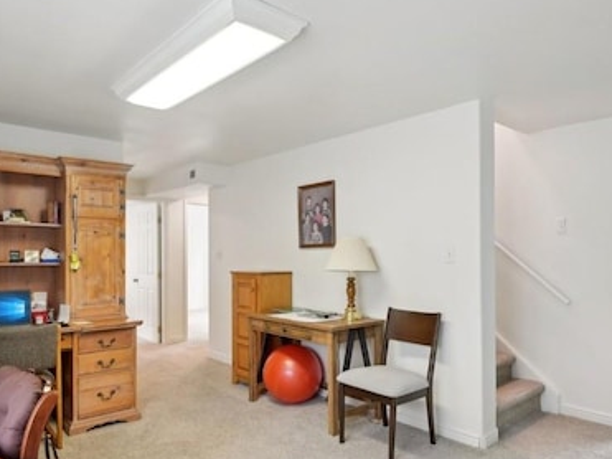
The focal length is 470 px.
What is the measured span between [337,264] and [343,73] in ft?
4.86

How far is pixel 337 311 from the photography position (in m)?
4.21

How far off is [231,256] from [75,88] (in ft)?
9.34

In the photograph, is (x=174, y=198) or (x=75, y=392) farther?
(x=174, y=198)

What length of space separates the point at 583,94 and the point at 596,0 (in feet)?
4.16

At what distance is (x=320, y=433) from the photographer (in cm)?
333

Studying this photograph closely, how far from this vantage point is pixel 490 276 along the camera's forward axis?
10.6 feet

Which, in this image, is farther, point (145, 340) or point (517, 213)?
point (145, 340)

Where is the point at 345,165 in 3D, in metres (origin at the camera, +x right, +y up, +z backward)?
(0.34, 0.55, -4.15)

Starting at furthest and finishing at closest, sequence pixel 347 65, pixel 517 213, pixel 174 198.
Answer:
pixel 174 198
pixel 517 213
pixel 347 65

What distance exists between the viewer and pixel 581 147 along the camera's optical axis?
3694 millimetres

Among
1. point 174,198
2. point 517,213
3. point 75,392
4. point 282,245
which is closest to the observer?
point 75,392

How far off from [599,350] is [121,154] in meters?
4.29

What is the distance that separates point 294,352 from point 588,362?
2311 millimetres

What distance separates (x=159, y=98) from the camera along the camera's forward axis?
2.86 metres

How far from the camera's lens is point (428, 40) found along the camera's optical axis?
2.33m

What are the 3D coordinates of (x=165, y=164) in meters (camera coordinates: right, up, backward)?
(-1.62, 0.74, -5.49)

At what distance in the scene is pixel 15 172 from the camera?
3607 millimetres

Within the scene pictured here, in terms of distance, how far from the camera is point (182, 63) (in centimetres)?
238

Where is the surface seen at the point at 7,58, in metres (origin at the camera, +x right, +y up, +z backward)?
(-1.57, 0.89, -2.52)

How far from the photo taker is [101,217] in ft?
12.1

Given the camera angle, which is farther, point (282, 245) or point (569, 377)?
point (282, 245)

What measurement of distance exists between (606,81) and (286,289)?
3042 mm
